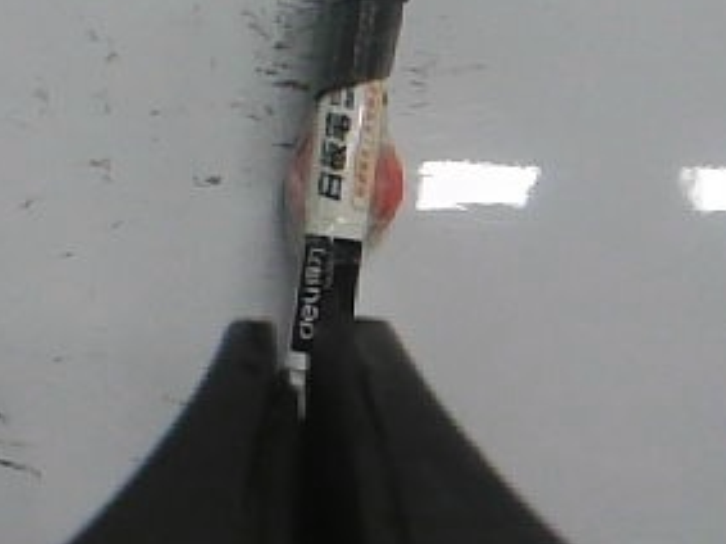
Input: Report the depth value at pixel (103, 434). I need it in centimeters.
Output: 33.3
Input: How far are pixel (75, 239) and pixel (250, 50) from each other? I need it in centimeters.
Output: 6.8
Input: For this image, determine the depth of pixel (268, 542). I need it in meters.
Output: 0.085
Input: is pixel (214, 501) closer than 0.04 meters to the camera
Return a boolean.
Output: False
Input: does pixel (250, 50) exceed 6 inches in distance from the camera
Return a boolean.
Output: True
